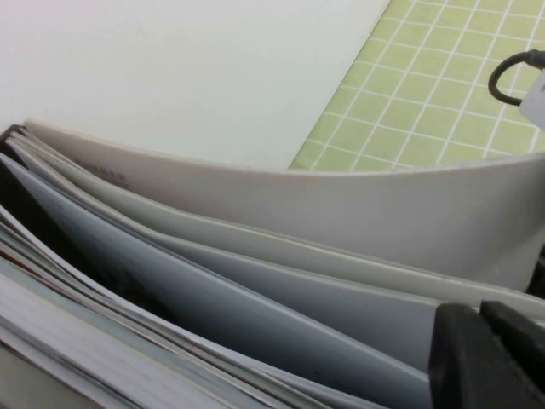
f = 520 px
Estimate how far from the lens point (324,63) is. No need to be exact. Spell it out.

four hundred ninety-eight millimetres

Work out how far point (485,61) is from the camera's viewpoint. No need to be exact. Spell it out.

five hundred thirty-five millimetres

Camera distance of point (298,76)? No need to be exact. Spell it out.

four hundred fifty-nine millimetres

